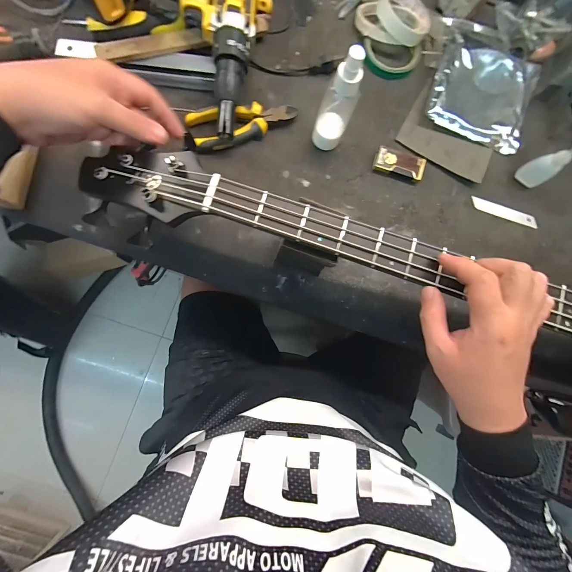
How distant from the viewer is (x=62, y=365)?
1040 mm

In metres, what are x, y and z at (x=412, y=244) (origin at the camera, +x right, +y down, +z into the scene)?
(0.137, -0.045, 0.304)

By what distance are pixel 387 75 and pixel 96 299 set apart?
45.45 inches

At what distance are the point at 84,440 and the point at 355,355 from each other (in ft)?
3.556

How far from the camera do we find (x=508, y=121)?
0.428 meters

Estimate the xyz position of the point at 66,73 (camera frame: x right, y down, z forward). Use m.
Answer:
(-0.189, -0.184, 0.243)

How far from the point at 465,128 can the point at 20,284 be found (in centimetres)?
117.0

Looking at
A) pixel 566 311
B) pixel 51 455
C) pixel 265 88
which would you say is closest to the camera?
pixel 566 311

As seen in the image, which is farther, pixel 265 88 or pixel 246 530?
pixel 265 88

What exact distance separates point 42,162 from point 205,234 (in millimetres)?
233

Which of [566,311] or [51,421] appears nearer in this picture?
[566,311]

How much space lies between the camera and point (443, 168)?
1.382 feet

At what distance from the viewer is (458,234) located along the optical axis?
41.4 centimetres

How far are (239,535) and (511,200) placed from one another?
0.545 meters

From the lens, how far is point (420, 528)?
218 mm

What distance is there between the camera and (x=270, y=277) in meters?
0.389

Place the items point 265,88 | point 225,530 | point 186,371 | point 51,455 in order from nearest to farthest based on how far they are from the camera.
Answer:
1. point 225,530
2. point 265,88
3. point 186,371
4. point 51,455

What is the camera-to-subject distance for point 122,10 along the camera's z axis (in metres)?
0.363

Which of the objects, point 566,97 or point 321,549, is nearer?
point 321,549

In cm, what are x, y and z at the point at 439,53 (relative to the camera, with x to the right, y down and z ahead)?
(23.2, -35.2, 42.7)

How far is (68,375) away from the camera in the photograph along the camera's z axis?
104.5 centimetres

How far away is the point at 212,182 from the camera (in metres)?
0.281

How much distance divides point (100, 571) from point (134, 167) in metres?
0.319
